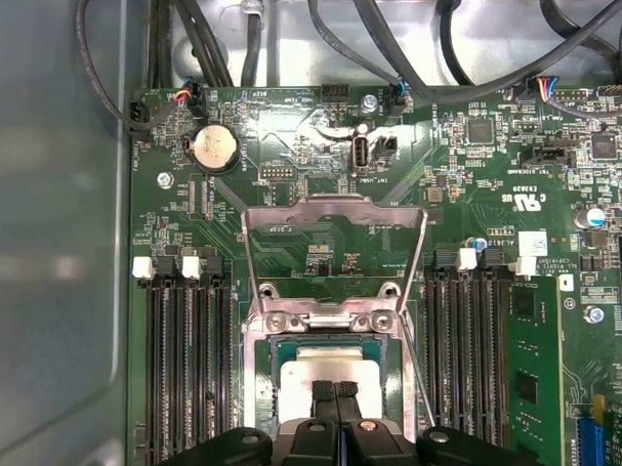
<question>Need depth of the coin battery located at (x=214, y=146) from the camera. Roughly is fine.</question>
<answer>~18 centimetres</answer>
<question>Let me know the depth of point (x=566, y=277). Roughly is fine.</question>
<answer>~18 centimetres</answer>
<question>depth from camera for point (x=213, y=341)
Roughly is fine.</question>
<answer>~18 centimetres</answer>
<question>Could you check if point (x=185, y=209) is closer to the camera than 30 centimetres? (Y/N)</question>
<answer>Y</answer>
